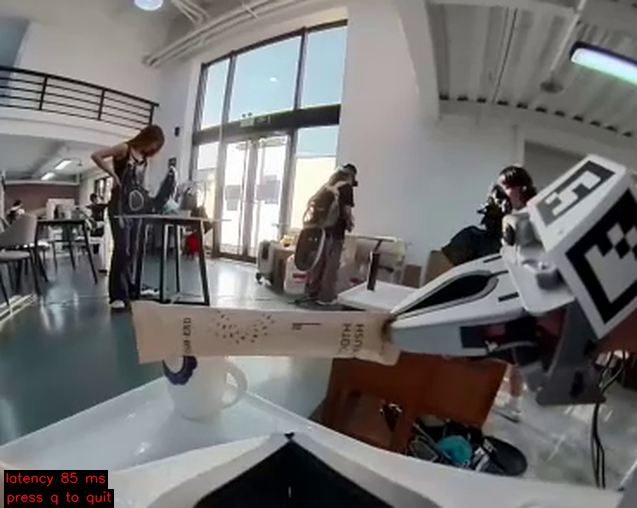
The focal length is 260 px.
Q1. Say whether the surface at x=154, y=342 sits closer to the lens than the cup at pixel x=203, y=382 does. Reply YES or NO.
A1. YES

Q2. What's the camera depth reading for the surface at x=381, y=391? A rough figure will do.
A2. 936 mm

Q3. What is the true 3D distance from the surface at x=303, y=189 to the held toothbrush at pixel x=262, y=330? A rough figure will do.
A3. 4356 mm

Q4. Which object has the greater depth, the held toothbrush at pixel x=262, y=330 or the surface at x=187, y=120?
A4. the surface at x=187, y=120

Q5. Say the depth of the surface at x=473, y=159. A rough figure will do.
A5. 3041 mm

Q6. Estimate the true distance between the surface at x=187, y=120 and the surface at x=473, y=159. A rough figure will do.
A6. 5398 mm

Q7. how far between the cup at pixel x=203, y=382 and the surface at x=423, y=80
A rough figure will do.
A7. 3072 mm

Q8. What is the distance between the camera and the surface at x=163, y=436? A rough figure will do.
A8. 208 mm

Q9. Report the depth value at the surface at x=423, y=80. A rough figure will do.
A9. 2385 mm

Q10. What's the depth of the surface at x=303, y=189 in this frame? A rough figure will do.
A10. 4375 mm

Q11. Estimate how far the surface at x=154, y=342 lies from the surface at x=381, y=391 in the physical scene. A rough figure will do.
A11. 995 mm

